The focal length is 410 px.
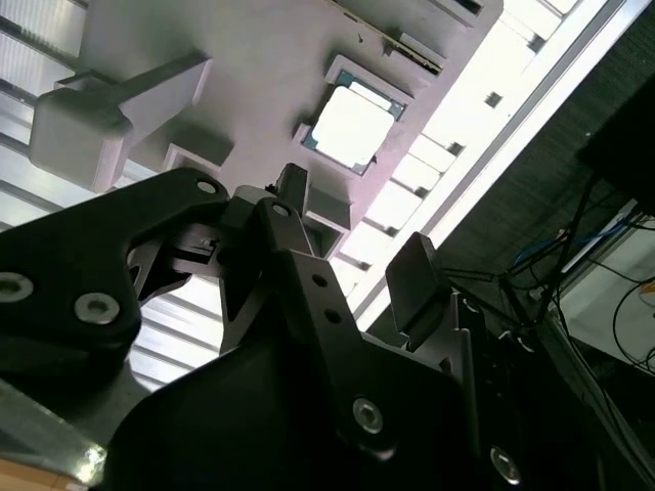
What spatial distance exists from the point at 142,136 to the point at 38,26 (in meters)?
0.14

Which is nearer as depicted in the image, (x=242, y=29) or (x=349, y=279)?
(x=242, y=29)

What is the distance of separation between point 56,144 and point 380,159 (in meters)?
0.20

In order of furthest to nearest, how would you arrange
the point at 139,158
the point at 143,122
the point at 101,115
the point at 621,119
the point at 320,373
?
the point at 621,119
the point at 139,158
the point at 143,122
the point at 101,115
the point at 320,373

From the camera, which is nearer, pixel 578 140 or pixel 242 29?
pixel 242 29

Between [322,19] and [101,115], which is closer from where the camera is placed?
[101,115]

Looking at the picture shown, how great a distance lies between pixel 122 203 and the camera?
91 mm

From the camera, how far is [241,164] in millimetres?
292

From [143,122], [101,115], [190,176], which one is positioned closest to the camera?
[190,176]

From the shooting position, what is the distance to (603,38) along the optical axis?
24.8 centimetres

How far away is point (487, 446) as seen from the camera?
2.80 inches

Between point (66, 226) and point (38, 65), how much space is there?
0.26m

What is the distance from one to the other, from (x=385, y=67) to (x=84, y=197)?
0.25m

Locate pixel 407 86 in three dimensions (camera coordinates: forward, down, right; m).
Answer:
(0.259, -0.100, 0.052)

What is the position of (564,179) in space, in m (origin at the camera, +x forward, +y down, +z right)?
(1.179, -0.185, 0.698)

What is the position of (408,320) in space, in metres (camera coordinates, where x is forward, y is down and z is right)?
(0.135, 0.026, 0.027)

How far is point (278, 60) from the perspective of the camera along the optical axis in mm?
255

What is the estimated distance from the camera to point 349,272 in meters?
0.35

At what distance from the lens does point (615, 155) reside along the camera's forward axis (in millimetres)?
1101

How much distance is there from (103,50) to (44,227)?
0.23 metres

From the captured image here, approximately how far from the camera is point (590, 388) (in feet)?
3.26

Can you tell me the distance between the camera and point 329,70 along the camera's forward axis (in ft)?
0.81
